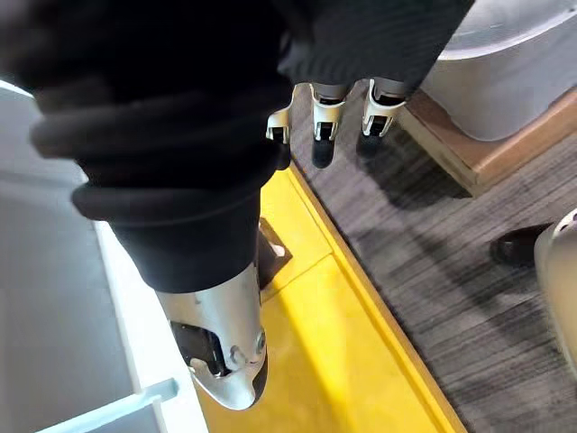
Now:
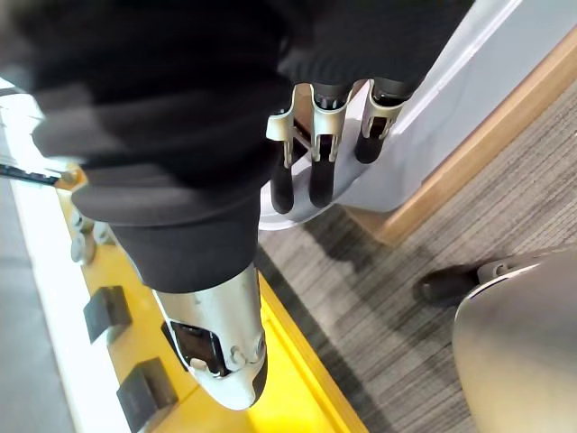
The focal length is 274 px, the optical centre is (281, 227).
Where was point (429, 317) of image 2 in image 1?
[502, 275]
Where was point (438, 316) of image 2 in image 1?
[513, 275]
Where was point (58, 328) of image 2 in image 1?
[106, 252]
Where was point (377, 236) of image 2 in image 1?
[475, 171]
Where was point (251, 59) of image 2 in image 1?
on the gripper
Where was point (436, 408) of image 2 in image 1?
[494, 366]
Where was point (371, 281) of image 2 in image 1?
[439, 233]
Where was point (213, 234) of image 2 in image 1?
on the gripper
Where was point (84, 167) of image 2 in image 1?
on the gripper
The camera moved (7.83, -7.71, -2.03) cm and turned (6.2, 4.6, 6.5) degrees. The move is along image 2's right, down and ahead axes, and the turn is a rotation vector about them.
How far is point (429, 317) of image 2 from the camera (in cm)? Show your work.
Match in image 1: (502, 275)
Lens distortion: small
Without the rotation = (502, 275) rotated by (-6.2, -4.6, -6.5) degrees = (477, 279)
Shift in x = 477 - 429 = 48 px
Pixels from centre = 477 - 281 = 196 px
Depth = (focal length * move right - pixels from centre * move ahead) / shift = (274 * 7.83 - 196 * (-2.03)) / 48 = (2145.42 - (-397.88)) / 48 = 2543.3 / 48 = 53.0 cm
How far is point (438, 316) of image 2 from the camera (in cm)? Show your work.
Match in image 1: (513, 275)
Lens distortion: small
Without the rotation = (513, 275) rotated by (-6.2, -4.6, -6.5) degrees = (487, 278)
Shift in x = 487 - 438 = 49 px
Pixels from centre = 487 - 281 = 206 px
Depth = (focal length * move right - pixels from centre * move ahead) / shift = (274 * 7.83 - 206 * (-2.03)) / 49 = (2145.42 - (-418.18)) / 49 = 2563.6 / 49 = 52.3 cm
